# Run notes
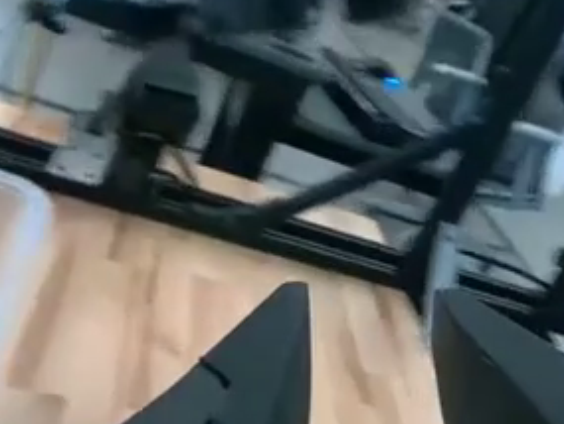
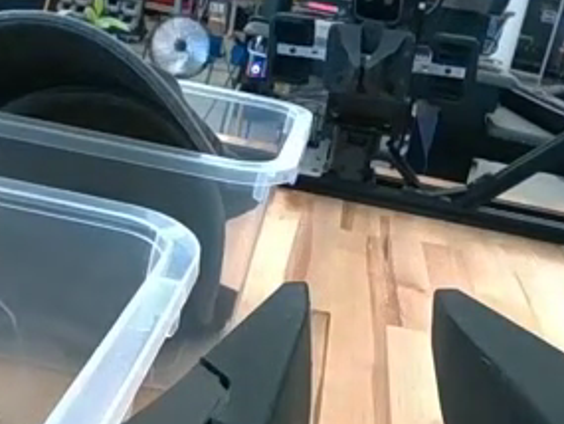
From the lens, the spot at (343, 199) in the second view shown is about 76.4 cm away.
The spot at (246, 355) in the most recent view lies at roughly 7.9 cm from the camera.
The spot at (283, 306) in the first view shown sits 9.7 cm from the camera.
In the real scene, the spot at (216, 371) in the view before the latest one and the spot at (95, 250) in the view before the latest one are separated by 61.5 cm, point to point.
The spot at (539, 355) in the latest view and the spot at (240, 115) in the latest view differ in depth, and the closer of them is the spot at (539, 355) in the latest view.
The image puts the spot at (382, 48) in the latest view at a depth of 57.0 cm.
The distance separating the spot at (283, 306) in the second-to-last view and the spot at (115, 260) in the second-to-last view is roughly 58.9 cm.
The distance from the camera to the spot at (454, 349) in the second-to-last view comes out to 9.2 cm.
